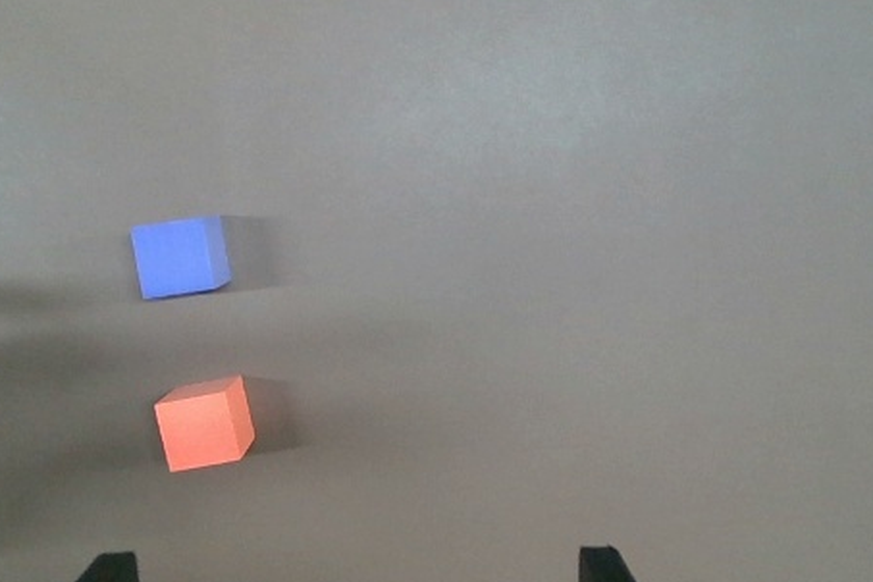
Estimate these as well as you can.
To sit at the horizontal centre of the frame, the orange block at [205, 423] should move right.
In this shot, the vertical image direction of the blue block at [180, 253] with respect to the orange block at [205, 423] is up.
